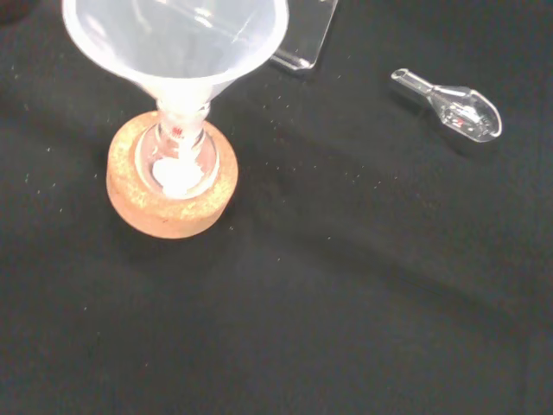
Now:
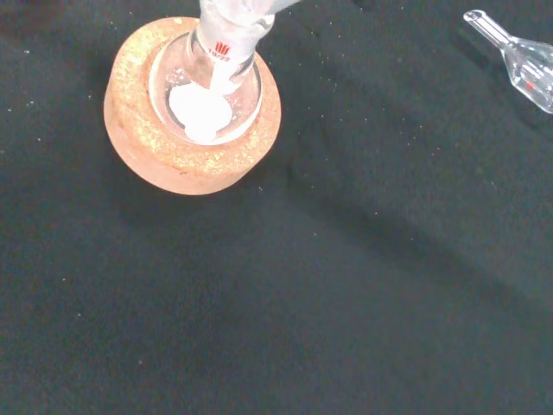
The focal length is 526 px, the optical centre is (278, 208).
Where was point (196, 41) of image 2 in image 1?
[162, 128]
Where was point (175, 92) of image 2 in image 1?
[157, 164]
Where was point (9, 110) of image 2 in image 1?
[38, 192]
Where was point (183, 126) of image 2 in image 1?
[162, 187]
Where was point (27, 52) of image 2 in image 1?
[47, 149]
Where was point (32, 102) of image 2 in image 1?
[54, 184]
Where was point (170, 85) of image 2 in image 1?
[149, 160]
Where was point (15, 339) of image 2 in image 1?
[52, 354]
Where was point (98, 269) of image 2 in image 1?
[109, 300]
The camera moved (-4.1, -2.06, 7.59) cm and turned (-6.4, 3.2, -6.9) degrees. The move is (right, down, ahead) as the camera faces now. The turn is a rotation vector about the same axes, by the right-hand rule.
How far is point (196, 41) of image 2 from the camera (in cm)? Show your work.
In image 1: (162, 128)
Lens distortion: small
With the camera's turn undone = (162, 128) rotated by (6.4, -3.2, 6.9) degrees = (142, 49)
Disparity in x = 142 - 196 = -54 px
Pixels from centre = 142 - 278 = -136 px
Depth = (focal length × move right - pixels from centre × move ahead) / disparity = (526 × (-4.1) - (-136) × 7.59) / (-54) = (-2156.6 - (-1032.24)) / (-54) = -1124.36 / (-54) = 20.8 cm
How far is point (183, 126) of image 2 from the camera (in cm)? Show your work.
In image 1: (162, 187)
Lens distortion: small
With the camera's turn undone = (162, 187) rotated by (6.4, -3.2, 6.9) degrees = (136, 111)
Disparity in x = 136 - 183 = -47 px
Pixels from centre = 136 - 278 = -142 px
Depth = (focal length × move right - pixels from centre × move ahead) / disparity = (526 × (-4.1) - (-142) × 7.59) / (-47) = (-2156.6 - (-1077.78)) / (-47) = -1078.82 / (-47) = 23.0 cm
